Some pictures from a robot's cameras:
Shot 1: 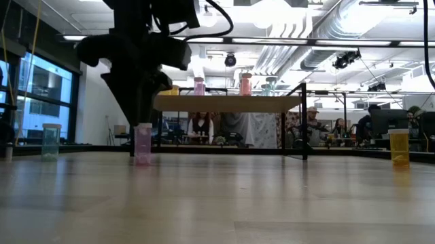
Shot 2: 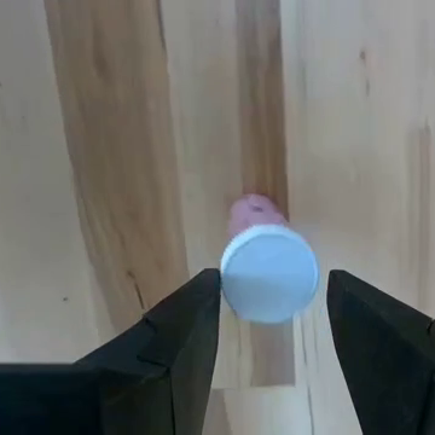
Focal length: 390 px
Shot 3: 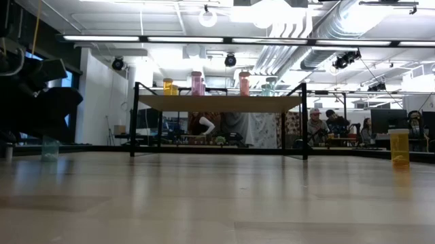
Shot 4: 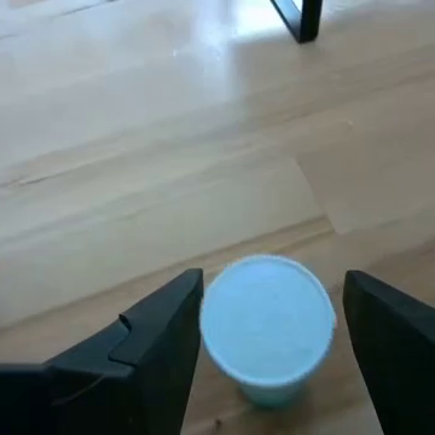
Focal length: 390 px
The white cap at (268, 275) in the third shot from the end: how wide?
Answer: 0.026 m
